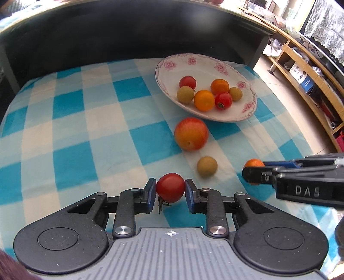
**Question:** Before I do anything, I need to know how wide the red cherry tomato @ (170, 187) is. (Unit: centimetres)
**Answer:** Maybe 2.6 centimetres.

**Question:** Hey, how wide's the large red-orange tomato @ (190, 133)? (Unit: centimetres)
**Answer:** I'd estimate 4.2 centimetres.

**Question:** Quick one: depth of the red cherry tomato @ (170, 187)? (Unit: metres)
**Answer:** It's roughly 0.140 metres from the lens.

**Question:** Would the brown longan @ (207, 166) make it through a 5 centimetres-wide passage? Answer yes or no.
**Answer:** Yes.

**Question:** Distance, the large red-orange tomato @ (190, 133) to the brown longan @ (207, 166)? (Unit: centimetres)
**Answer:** 4.2 centimetres or so.

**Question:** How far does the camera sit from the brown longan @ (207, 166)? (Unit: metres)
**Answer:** The camera is 0.182 metres from the brown longan @ (207, 166).

